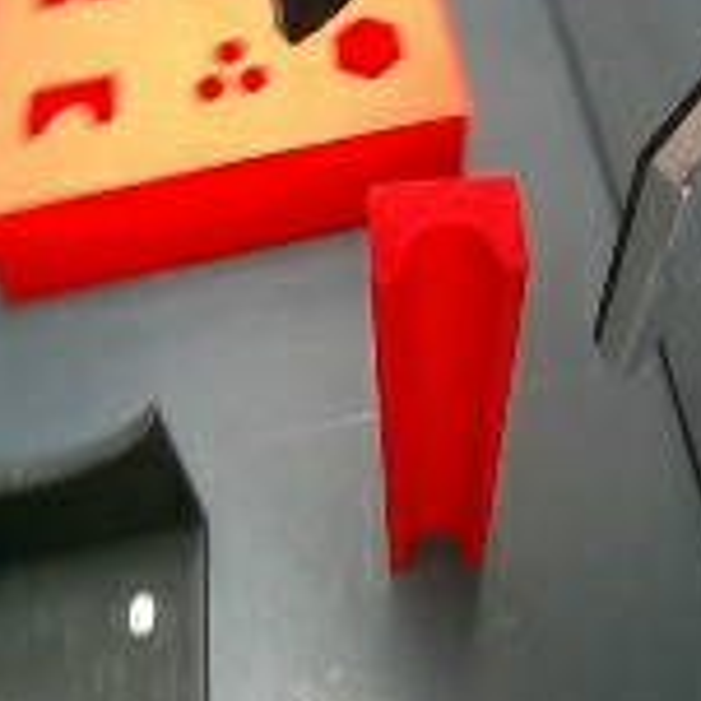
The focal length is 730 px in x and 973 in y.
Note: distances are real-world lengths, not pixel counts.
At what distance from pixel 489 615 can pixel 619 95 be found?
0.702ft

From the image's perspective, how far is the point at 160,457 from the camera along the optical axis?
10.38 inches

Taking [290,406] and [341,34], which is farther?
[341,34]

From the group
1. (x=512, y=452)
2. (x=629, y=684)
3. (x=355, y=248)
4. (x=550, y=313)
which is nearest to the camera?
(x=629, y=684)

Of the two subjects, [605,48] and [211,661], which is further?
[605,48]

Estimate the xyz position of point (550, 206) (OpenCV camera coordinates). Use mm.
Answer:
(104, -56, 366)

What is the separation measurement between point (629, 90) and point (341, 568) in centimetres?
23.3

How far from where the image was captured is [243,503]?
1.035ft

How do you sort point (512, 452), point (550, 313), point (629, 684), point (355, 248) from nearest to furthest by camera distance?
1. point (629, 684)
2. point (512, 452)
3. point (550, 313)
4. point (355, 248)

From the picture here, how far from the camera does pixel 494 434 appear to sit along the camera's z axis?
226mm

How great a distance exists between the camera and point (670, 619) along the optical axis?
0.279 m

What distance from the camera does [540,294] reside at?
345 millimetres

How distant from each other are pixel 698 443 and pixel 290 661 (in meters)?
0.181

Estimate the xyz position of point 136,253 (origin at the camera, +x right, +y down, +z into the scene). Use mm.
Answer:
(-101, -35, 355)

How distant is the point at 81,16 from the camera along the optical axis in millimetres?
373

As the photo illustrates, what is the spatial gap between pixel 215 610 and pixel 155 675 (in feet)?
0.091

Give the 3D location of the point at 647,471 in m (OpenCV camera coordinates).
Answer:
(0.128, 0.039, 0.304)

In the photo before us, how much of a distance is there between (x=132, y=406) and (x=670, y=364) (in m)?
0.243

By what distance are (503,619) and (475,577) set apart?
16mm

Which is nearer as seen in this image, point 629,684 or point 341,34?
point 629,684

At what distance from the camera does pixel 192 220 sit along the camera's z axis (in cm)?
34.7

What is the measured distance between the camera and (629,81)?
362mm

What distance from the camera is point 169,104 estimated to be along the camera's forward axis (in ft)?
1.124
